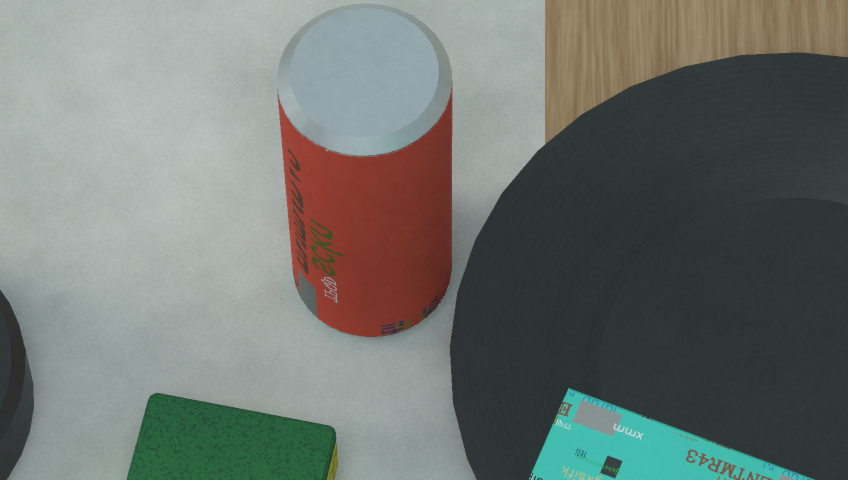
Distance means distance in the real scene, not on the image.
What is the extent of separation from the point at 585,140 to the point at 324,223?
4.87 inches

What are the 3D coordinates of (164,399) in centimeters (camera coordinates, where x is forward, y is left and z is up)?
(111.5, 8.3, -5.1)

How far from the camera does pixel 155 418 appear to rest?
111.2 centimetres

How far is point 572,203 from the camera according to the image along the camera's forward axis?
116.2 cm

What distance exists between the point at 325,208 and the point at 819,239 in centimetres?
18.6

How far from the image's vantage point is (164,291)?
1.163 m

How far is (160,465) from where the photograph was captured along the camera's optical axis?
1.104 meters

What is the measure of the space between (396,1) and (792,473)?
0.343 metres

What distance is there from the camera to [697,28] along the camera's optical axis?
1.207 meters

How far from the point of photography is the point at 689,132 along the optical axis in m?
1.174

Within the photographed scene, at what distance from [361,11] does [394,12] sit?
0.010 m

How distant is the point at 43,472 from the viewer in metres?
1.133

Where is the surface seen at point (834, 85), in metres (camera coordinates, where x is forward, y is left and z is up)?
(1.179, -0.139, 0.052)

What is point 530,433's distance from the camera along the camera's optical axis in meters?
1.124

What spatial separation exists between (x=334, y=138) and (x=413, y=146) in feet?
0.079

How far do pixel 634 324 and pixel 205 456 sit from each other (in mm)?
152

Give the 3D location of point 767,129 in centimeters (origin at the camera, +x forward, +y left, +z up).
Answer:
(117.6, -11.6, 3.7)

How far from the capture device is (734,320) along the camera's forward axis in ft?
3.777
